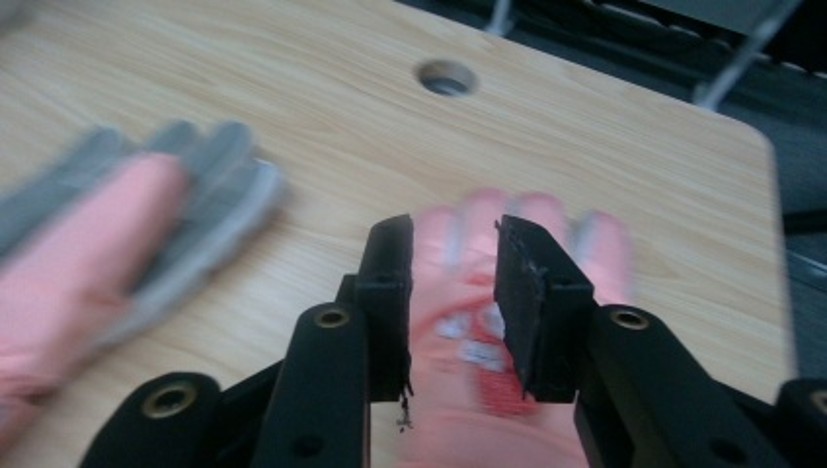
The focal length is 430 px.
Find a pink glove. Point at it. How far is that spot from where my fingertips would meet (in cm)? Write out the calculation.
Where the fingertips would meet: pixel (446, 258), depth ≈ 11.2 cm
Pink glove: pixel (67, 283), depth ≈ 15.6 cm
Forward = object depth − fingertip depth = 15.6 − 11.2 = 4.4 cm
Right of the fingertips ≈ -13.7 cm
Down from the fingertips ≈ 1.2 cm
Straight-line distance = √(forward² + right² + down²) = √(4.4² + (-13.7)² + 1.2²) = 14.4 cm
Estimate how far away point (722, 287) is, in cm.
24.3
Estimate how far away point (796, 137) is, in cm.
135.9
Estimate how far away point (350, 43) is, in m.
0.351
